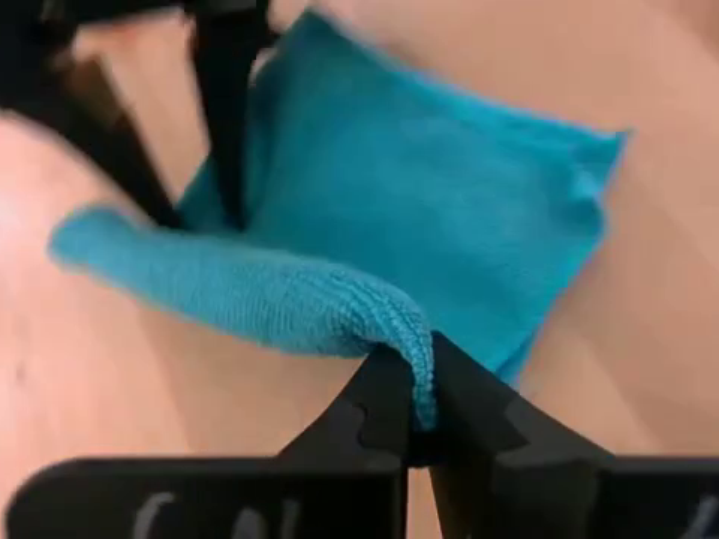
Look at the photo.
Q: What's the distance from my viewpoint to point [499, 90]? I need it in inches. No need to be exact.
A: 7
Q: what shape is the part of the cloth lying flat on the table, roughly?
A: roughly rectangular
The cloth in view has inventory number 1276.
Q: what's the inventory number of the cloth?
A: The cloth's inventory number is 1276.
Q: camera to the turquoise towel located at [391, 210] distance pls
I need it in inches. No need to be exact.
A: 7
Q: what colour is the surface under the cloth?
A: It's a light tan, slightly pinkish colour.
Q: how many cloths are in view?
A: There's one cloth in view.
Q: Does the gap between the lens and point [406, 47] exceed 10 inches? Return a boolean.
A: False
